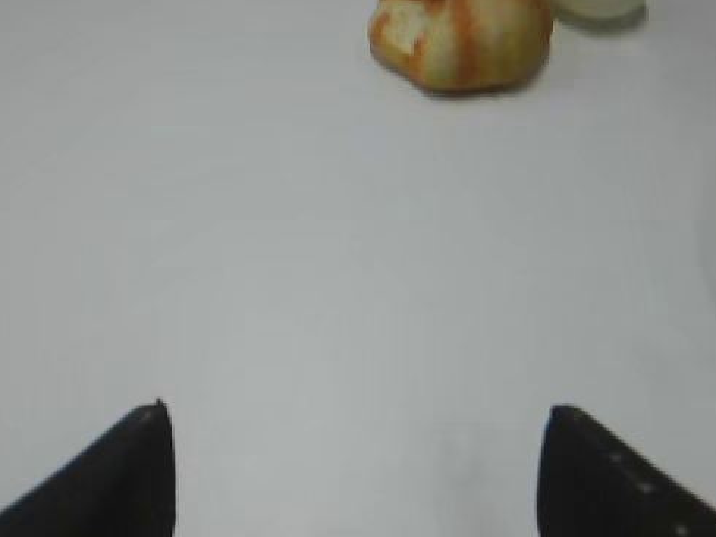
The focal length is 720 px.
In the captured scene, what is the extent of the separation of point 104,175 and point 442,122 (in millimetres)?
194

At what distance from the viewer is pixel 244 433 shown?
339 mm

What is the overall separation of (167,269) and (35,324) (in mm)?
71

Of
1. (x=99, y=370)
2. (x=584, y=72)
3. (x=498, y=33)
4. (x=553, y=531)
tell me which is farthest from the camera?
(x=584, y=72)

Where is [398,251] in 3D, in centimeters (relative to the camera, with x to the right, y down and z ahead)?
(2.1, -0.9, 38.1)

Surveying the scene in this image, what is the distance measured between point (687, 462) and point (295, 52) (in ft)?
1.013

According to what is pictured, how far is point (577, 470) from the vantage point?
103 mm

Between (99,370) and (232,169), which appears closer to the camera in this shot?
(99,370)

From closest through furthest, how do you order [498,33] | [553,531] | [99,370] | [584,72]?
1. [553,531]
2. [99,370]
3. [498,33]
4. [584,72]

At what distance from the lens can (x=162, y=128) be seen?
1.369ft

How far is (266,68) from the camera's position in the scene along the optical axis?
436 mm

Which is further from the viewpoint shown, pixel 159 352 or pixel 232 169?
pixel 232 169

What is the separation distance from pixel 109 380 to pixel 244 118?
168 millimetres

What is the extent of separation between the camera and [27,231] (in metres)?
0.388

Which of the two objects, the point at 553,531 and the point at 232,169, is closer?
the point at 553,531

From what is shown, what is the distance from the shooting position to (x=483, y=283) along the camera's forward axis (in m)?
0.372

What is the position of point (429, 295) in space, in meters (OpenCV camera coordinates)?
(0.036, 0.014, 0.370)

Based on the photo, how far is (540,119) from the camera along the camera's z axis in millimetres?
416

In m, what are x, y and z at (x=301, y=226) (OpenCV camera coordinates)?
(-0.031, -0.023, 0.388)

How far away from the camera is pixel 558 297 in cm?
36.8

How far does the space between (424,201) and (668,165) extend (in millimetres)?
136

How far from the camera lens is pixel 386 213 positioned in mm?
391

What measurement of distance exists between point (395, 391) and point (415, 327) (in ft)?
0.113
